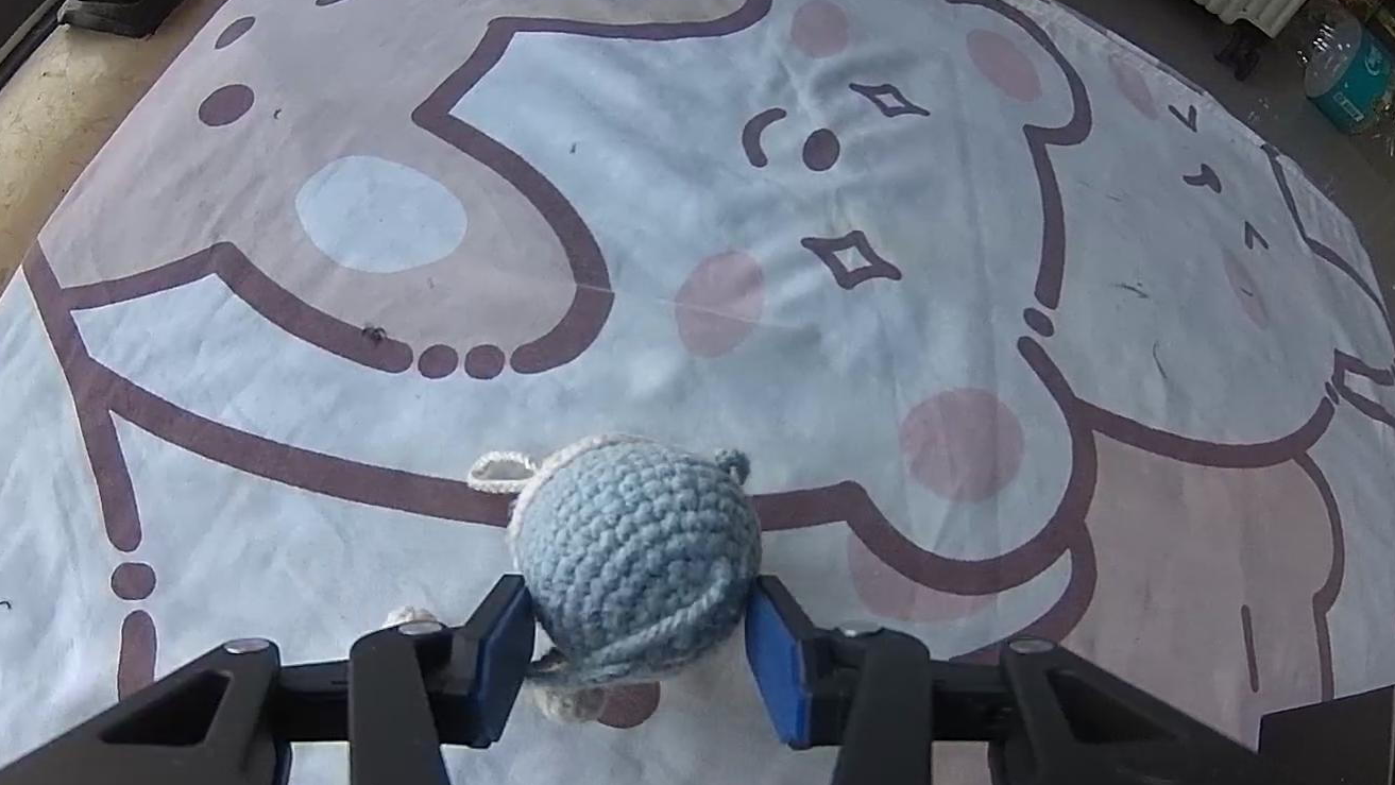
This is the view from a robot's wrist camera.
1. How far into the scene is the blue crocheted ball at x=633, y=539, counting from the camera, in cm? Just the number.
14.1
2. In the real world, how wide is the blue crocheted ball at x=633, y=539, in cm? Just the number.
4.5
